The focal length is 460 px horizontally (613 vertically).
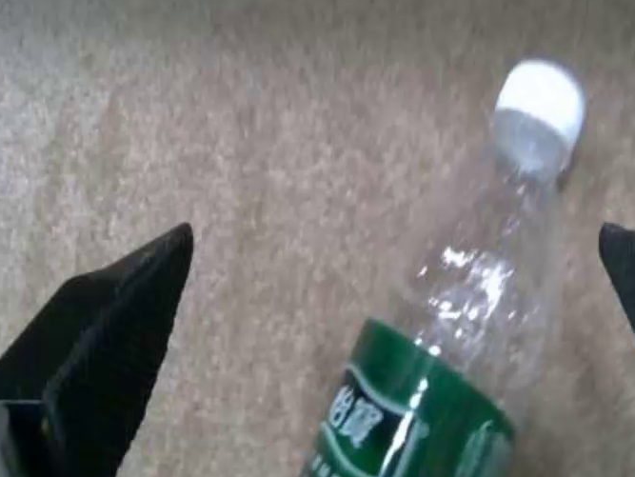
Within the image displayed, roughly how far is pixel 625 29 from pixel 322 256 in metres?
0.158

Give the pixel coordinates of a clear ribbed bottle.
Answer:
(444,367)

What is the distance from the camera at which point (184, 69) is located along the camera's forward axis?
0.838ft

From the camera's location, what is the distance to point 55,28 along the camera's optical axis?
0.958ft

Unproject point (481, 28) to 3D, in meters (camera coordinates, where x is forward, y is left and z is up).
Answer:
(0.216, -0.079, 0.076)

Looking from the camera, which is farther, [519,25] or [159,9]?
[159,9]

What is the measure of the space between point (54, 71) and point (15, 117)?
0.031m

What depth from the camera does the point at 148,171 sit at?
248 millimetres

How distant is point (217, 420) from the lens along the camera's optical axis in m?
0.213

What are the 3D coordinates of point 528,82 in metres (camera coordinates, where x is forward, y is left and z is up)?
(0.179, -0.085, 0.047)

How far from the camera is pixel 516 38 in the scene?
0.210 metres

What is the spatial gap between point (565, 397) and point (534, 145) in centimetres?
7.7

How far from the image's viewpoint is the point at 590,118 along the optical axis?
19.4cm

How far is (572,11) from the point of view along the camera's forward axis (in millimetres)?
205

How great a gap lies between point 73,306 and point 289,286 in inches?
5.19

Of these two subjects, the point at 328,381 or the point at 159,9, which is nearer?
the point at 328,381

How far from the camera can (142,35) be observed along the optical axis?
0.270m
